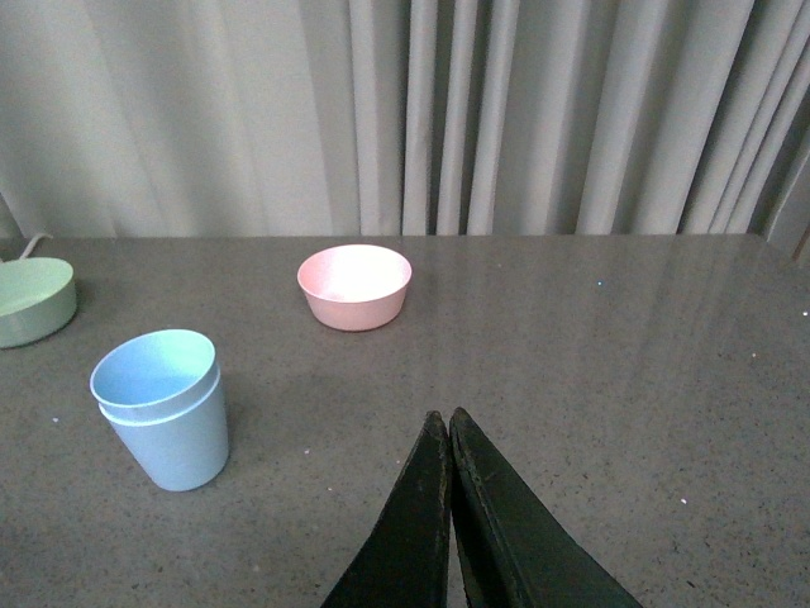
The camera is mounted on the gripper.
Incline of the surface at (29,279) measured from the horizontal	48°
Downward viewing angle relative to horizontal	32°
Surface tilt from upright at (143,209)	4°
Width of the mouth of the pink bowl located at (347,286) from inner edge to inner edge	114 mm
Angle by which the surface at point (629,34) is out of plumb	3°
